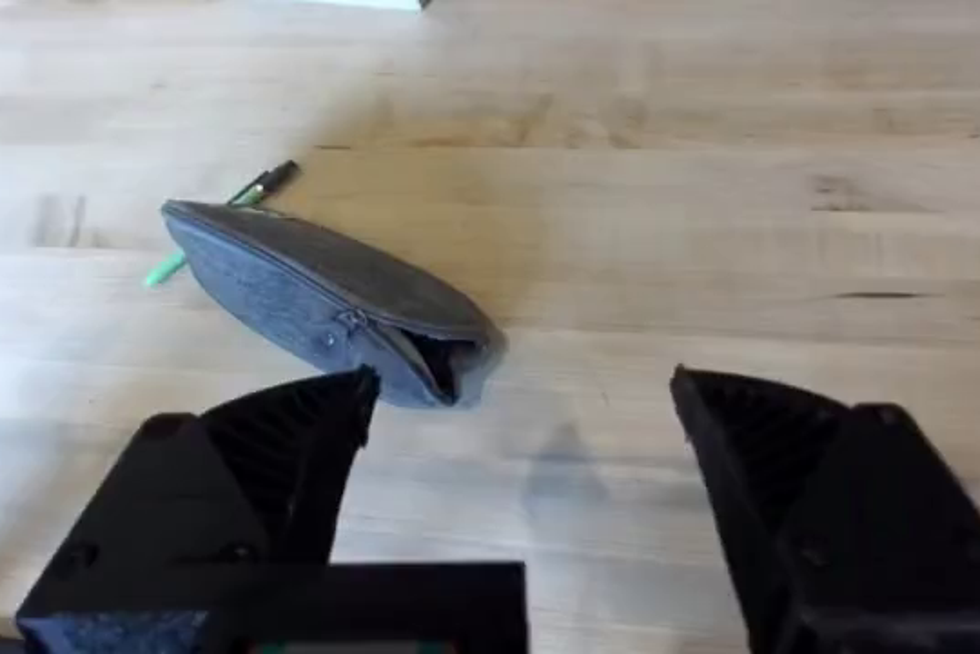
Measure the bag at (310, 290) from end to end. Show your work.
Physical span ≈ 22.6 cm
Endpoints: (168, 225), (488, 373)
Apparent span = √((488 - 168)² + (373 - 225)²) = 353 px
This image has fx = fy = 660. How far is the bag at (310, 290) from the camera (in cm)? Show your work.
Depth = focal length × physical span / apparent span = 660 × 22.6 / 353 = 42.3 cm
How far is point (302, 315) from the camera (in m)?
0.425
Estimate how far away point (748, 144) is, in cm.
46.7
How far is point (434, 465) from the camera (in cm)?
45.1
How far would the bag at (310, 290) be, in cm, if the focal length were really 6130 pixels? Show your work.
Depth = focal length × physical span / apparent span = 6130 × 22.6 / 353 = 392.5 cm
